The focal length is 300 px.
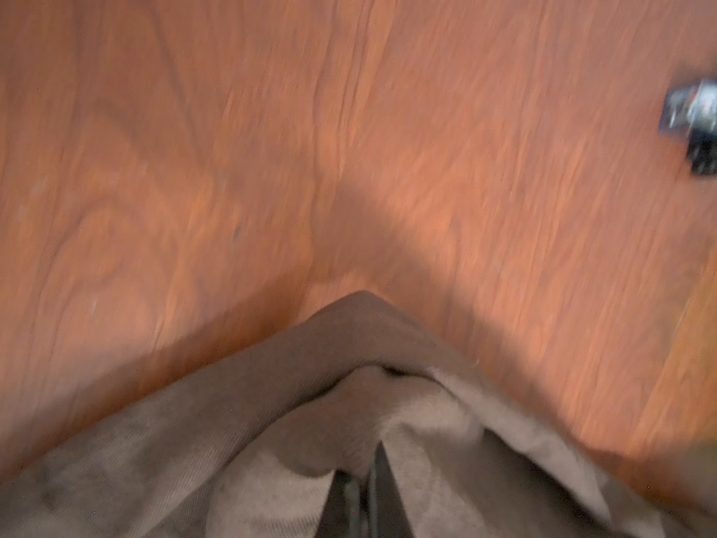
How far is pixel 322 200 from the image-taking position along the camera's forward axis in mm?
171

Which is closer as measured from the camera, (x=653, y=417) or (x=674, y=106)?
(x=674, y=106)

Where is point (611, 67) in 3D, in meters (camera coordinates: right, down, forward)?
(0.174, -0.129, 0.205)

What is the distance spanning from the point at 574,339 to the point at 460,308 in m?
0.109

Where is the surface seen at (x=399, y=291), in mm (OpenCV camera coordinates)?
(26, 14, 190)

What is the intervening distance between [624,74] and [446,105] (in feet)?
0.461

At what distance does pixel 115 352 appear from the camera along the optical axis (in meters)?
0.156

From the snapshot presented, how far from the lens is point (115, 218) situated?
149 mm

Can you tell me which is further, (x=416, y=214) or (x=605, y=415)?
(x=605, y=415)

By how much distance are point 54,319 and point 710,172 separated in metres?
0.435

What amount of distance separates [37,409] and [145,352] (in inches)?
2.14

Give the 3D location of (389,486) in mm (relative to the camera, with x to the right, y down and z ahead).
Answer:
(7, 48, 70)

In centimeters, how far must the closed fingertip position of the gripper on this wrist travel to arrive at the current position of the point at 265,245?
11.0

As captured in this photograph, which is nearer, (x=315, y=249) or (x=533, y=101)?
(x=315, y=249)

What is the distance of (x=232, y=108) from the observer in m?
0.154

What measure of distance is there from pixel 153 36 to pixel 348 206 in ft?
0.376

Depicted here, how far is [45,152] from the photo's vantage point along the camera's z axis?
0.139 m

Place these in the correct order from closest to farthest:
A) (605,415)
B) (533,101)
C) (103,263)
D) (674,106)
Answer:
(103,263) → (533,101) → (674,106) → (605,415)

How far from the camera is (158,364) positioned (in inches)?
6.38

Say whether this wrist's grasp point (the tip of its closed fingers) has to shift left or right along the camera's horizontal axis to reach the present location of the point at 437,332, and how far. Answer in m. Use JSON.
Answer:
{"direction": "right", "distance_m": 0.051}

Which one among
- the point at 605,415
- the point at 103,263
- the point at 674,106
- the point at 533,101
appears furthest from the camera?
the point at 605,415

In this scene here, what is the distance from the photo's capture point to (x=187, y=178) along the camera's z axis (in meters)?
0.153

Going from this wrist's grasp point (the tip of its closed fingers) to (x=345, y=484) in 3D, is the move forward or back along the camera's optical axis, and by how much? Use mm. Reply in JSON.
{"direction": "back", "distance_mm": 23}

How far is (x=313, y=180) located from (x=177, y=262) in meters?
0.081

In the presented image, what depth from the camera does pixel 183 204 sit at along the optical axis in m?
0.154

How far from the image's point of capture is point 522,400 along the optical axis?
229 millimetres

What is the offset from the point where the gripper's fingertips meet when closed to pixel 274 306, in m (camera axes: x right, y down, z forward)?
(-0.050, -0.032, 0.078)
